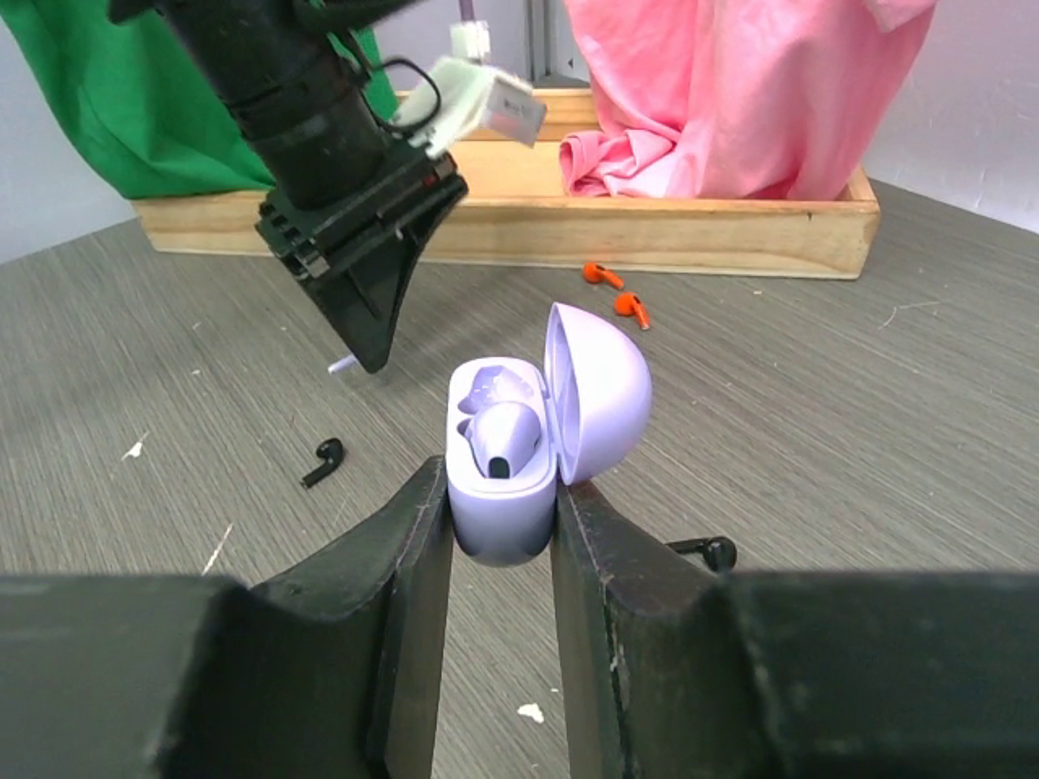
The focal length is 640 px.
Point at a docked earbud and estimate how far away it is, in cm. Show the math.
Location: (504, 434)
Opposite edges: (468, 439), (539, 439)
Size in pixels = 539 - 468 = 71 px
Real size ≈ 1.3 cm
Depth = focal length × real size / size in pixels = 640 × 1.3 / 71 = 11.7 cm
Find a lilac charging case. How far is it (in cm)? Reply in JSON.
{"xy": [590, 401], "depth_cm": 10.7}
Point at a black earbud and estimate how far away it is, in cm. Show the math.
Location: (333, 453)
Opposite edges: (301, 483), (342, 443)
Size in pixels = √((342 - 301)² + (483 - 443)²) = 57 px
Real size ≈ 3.1 cm
Depth = focal length × real size / size in pixels = 640 × 3.1 / 57 = 34.8 cm
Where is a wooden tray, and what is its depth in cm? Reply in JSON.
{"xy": [517, 219], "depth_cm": 46.1}
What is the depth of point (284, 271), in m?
0.508
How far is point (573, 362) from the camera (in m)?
0.113
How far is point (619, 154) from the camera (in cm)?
55.0
